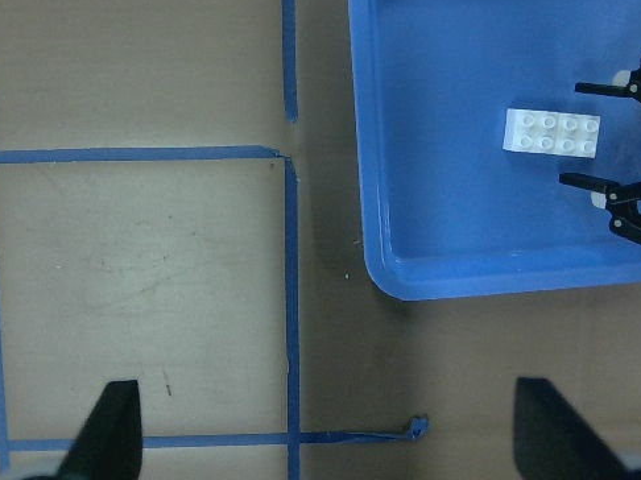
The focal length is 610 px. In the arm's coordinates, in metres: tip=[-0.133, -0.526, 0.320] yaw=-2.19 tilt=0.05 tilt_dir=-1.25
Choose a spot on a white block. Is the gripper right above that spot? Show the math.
White block: at (533, 131)
Going straight down, the gripper lands at: (289, 209)
Gap right in the image: about 0.186 m
Gap up in the image: about 0.058 m
Image right, in the arm's axes = (cos(yaw), sin(yaw)) = (cos(-2.19), sin(-2.19)) = (-0.580, -0.814)
Image up, in the arm's axes = (-sin(yaw), cos(yaw)) = (0.814, -0.580)
Move = gap right * image right + gap up * image up = 0.186 * (-0.580, -0.814) + 0.058 * (0.814, -0.580) = (-0.061, -0.185) m
New position = tip + move = (-0.133, -0.526) + (-0.061, -0.185) = (-0.194, -0.711) m
Length of the move = sqrt((-0.061)^2 + (-0.185)^2) = 0.195 m
Lined up (within 0.02 m)? 0.195 >= 0.02, so no
